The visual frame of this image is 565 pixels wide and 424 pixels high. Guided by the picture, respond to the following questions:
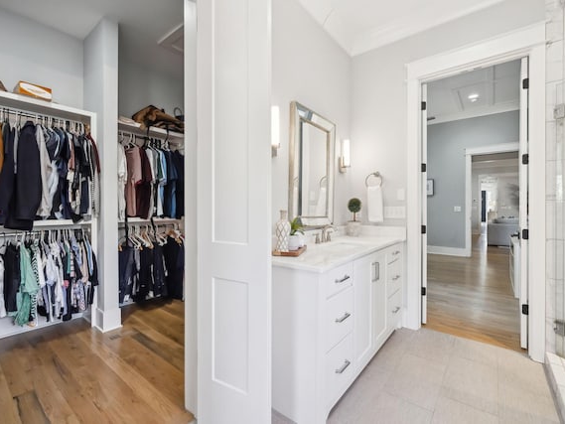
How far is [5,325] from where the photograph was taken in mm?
2392

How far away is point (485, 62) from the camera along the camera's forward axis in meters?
2.30

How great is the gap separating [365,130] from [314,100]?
78cm

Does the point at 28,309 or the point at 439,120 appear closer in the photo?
the point at 28,309

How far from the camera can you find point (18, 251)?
88.4 inches

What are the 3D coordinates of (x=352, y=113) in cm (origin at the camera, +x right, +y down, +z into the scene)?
(75, -106, 301)

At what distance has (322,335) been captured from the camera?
53.6 inches

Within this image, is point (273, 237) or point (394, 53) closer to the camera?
point (273, 237)

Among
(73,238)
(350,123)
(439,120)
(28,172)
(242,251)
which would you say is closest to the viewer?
(242,251)

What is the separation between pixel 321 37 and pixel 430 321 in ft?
9.43

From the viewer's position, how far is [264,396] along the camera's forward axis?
117 centimetres

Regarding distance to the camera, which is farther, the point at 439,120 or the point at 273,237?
the point at 439,120

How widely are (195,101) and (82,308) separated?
2.16m

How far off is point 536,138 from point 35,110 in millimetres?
4133

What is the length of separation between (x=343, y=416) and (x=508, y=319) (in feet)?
7.53

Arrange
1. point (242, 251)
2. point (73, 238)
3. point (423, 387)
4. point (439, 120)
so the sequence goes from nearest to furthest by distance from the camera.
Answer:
point (242, 251) < point (423, 387) < point (73, 238) < point (439, 120)

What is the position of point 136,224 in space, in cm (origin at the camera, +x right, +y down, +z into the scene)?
(-170, 15, 325)

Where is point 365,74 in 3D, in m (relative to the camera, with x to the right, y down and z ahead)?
(0.88, -1.44, 2.92)

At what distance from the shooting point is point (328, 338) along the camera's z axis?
141cm

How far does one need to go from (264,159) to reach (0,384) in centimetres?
221

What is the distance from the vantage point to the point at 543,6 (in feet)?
6.84

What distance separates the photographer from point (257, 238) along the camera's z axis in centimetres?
117

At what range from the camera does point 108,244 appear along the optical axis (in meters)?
2.55
